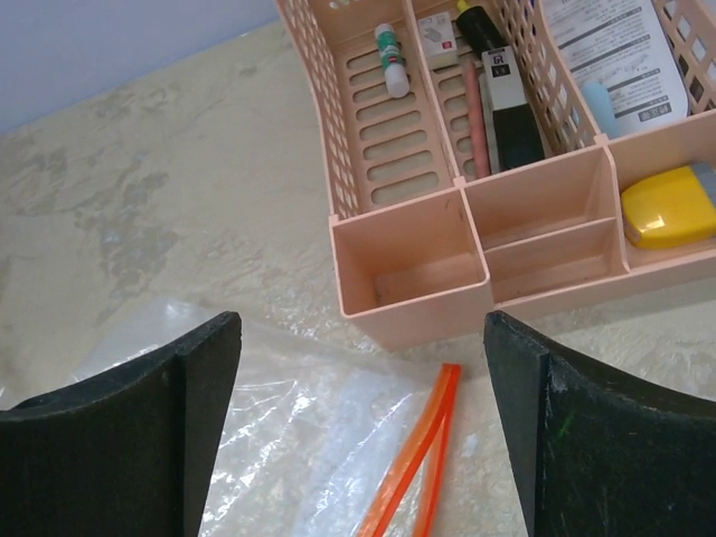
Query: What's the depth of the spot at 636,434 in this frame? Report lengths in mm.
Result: around 67 mm
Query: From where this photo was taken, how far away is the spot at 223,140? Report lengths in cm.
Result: around 46.6 cm
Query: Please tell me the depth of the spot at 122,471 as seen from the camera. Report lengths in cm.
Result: around 7.8 cm
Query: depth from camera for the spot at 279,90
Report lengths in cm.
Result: around 46.9 cm
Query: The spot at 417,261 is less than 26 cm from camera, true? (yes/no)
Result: no
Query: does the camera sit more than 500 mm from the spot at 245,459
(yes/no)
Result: no
